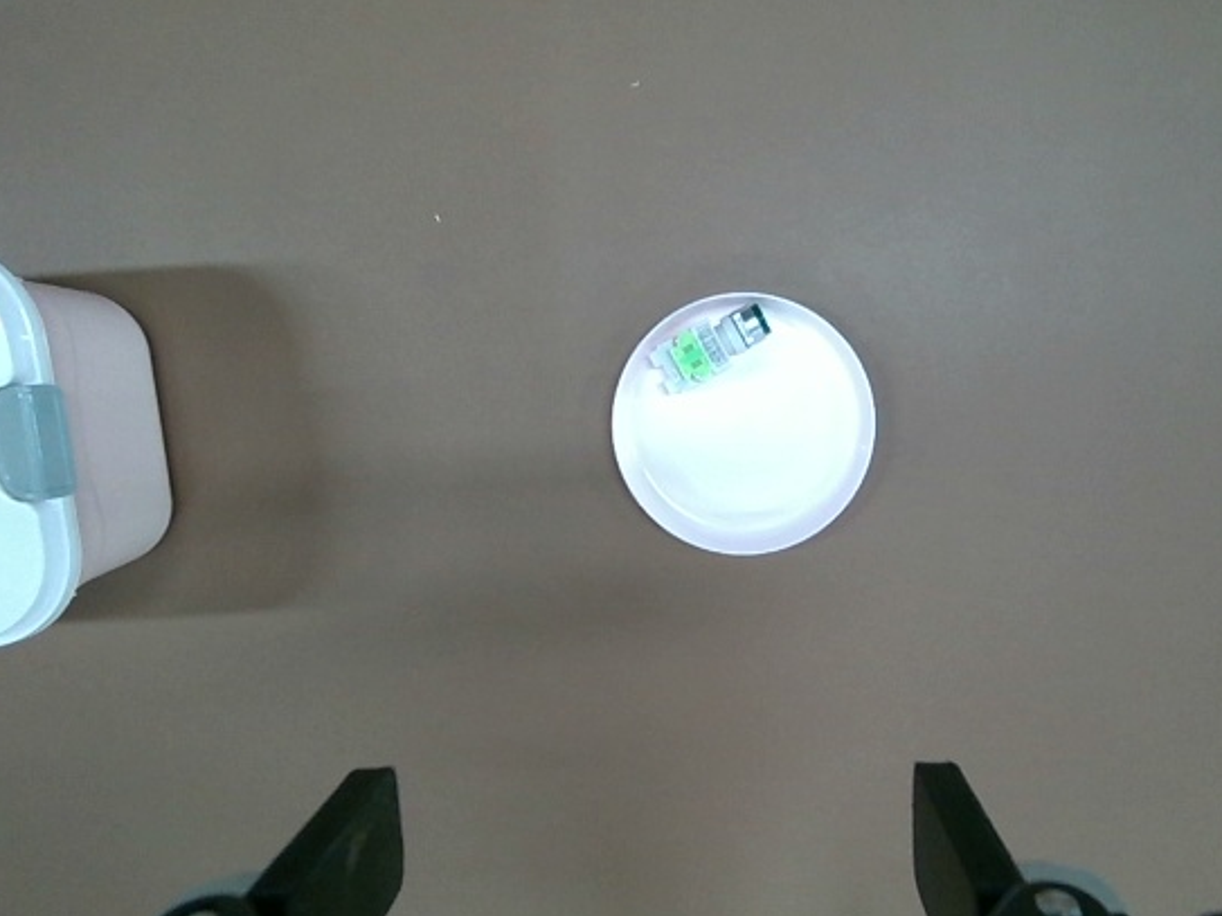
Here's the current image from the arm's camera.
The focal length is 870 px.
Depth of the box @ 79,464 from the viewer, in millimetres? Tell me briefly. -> The z-distance from the camera to the box @ 79,464 is 530 mm.
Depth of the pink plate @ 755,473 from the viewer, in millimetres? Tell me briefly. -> The z-distance from the camera to the pink plate @ 755,473 is 631 mm.
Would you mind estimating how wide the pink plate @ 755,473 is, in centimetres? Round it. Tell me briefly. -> The span of the pink plate @ 755,473 from edge to edge is 19 cm.
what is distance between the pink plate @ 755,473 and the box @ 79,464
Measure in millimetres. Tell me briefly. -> The actual distance between the pink plate @ 755,473 and the box @ 79,464 is close to 431 mm.
